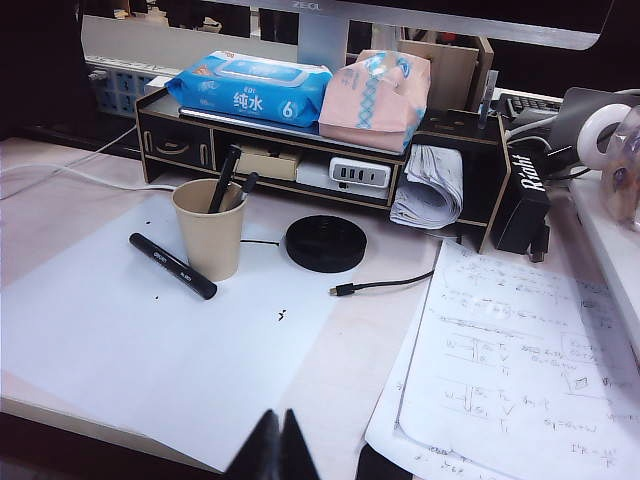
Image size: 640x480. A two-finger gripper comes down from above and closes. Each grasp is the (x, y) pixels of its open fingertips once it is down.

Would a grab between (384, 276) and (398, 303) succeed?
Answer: Yes

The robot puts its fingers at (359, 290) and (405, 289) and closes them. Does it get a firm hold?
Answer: No

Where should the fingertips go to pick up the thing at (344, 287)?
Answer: [[380, 275], [384, 306]]

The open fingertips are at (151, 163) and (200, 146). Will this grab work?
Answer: No

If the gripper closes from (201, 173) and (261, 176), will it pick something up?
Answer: Yes

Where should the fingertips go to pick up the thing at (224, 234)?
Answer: [[199, 182], [253, 170]]

